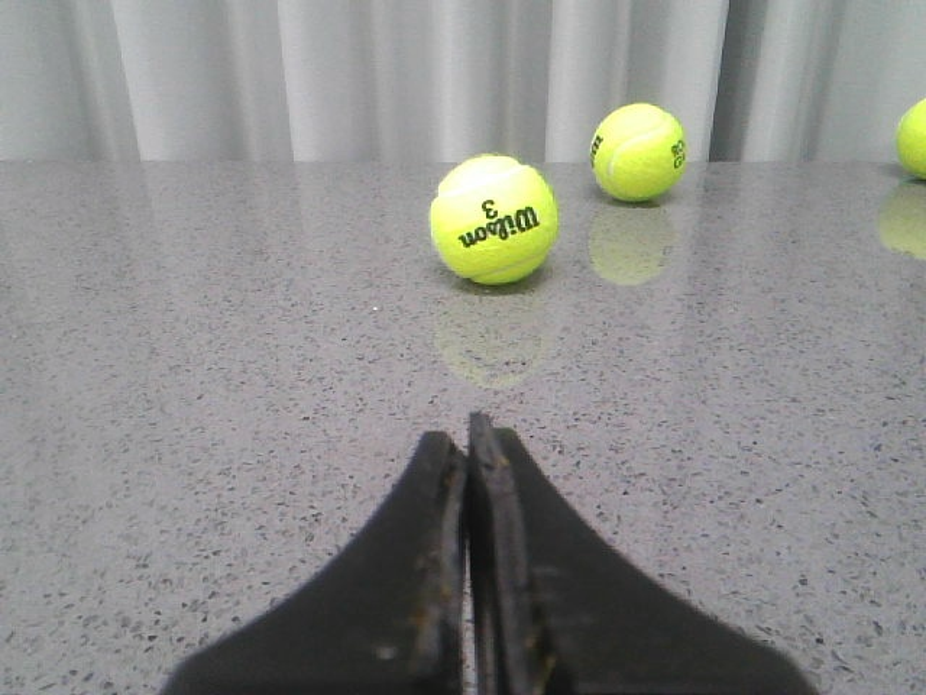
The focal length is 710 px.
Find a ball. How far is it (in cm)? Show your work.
Pixel: (494, 209)
Opposite edges: (494, 155), (494, 284)
Size in pixels = 284 - 155 = 129 px
Real size ≈ 6.6 cm
Distance from the camera = focal length · real size / size in pixels = 710 · 6.6 / 129 = 36.3 cm
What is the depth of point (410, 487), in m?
0.096
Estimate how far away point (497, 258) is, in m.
0.355
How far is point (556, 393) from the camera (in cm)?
28.3
